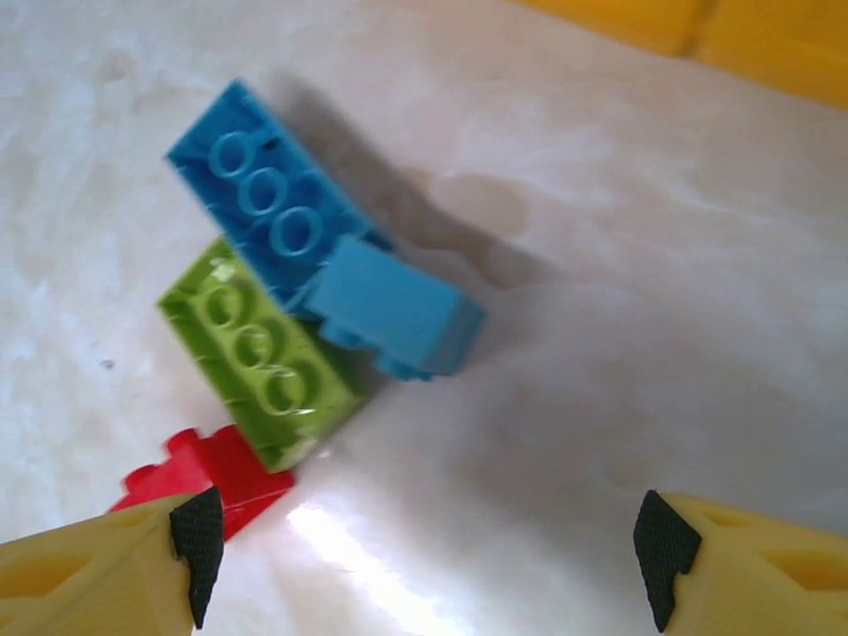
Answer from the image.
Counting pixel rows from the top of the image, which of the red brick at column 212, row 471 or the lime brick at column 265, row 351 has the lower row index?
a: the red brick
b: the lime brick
b
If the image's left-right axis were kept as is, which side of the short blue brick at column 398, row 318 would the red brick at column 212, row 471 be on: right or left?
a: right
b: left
b
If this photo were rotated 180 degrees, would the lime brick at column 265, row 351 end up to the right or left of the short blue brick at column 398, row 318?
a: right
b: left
a
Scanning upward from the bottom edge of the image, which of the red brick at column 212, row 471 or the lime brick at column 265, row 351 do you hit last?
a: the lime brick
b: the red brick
a
